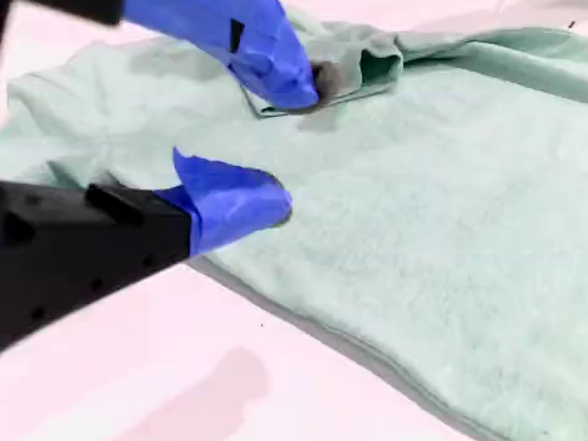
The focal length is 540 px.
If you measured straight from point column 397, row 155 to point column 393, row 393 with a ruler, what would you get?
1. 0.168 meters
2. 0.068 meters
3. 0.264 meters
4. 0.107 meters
4

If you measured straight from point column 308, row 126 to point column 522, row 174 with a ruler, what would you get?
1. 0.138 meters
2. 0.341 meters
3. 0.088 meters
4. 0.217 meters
3

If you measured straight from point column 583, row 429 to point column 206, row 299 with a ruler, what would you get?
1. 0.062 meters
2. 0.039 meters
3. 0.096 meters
3

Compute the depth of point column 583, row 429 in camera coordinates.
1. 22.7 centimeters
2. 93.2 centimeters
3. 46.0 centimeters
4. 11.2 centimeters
4

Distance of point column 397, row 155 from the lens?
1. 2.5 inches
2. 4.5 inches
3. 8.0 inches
3

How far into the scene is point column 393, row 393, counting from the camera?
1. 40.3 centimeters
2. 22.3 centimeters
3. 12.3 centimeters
3

